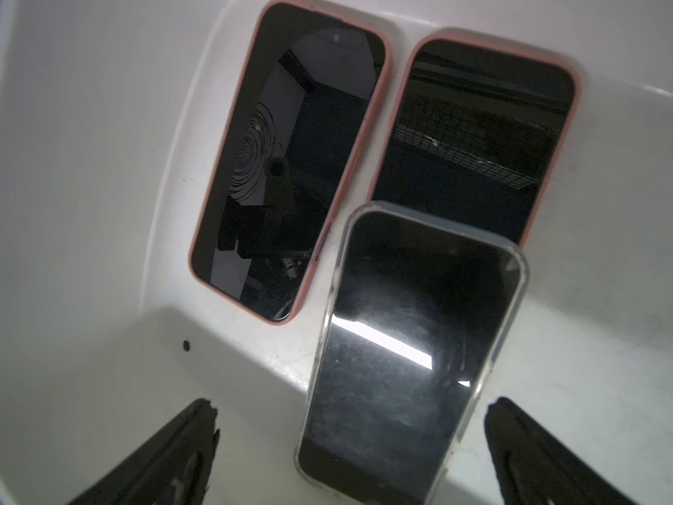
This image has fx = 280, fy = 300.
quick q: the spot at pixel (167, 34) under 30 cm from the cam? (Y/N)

Y

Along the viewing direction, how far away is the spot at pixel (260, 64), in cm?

15.5 cm.

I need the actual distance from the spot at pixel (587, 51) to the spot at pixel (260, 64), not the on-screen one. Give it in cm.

About 15.5 cm apart.

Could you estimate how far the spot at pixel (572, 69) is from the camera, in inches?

I'd say 4.5 in.

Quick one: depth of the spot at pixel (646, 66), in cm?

I'd say 10.9 cm.

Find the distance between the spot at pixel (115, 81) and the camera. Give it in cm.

I'd estimate 13.7 cm.

